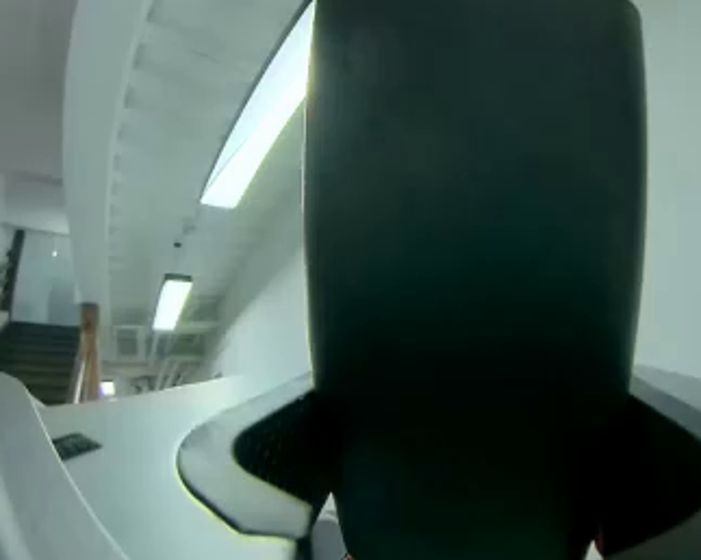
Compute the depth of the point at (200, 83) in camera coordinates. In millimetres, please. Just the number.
1375

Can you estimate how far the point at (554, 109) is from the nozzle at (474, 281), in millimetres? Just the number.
42

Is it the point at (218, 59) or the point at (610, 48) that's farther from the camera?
point at (218, 59)

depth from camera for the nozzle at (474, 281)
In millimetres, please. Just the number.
69

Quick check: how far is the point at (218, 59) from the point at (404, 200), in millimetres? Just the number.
1639

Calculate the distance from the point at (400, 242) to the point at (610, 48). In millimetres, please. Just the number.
67

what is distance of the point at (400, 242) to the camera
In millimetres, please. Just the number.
70

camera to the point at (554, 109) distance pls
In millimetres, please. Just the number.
53

